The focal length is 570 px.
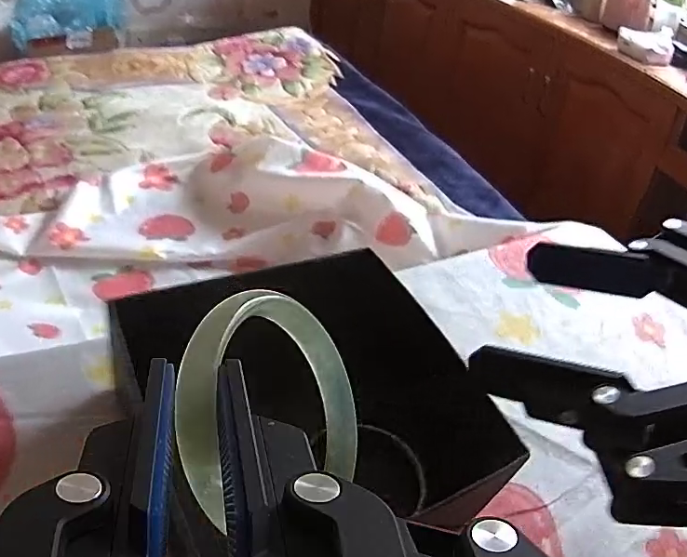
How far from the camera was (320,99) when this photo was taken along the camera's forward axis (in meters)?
1.205

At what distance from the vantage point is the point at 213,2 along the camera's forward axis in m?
1.876

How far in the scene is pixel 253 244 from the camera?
74.7 cm

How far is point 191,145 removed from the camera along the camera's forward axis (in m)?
0.969

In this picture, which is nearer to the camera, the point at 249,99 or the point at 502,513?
the point at 502,513

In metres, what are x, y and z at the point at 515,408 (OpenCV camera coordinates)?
(0.094, 0.069, 0.293)

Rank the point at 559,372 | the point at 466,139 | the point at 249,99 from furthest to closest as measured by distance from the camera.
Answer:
the point at 466,139 > the point at 249,99 > the point at 559,372

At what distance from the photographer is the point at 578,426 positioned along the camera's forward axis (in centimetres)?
15.8

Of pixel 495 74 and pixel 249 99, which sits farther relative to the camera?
pixel 495 74

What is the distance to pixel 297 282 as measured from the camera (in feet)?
0.846

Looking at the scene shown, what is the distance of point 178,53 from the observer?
1226 mm

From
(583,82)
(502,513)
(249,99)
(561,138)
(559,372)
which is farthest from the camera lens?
(561,138)

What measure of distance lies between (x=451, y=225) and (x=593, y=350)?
36.1 centimetres

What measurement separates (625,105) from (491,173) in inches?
19.90

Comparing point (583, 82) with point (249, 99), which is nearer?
point (249, 99)

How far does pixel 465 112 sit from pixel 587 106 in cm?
44.2

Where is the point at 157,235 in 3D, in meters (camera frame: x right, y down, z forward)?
(-0.254, -0.058, 0.755)

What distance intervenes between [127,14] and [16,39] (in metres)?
0.420

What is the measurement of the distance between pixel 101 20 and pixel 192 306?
177.1 cm

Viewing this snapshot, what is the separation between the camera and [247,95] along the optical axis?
117.5 centimetres

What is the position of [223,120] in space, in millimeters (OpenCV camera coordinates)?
(-226, -308, 1066)

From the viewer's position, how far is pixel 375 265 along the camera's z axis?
0.270 meters

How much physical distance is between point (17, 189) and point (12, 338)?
392 millimetres
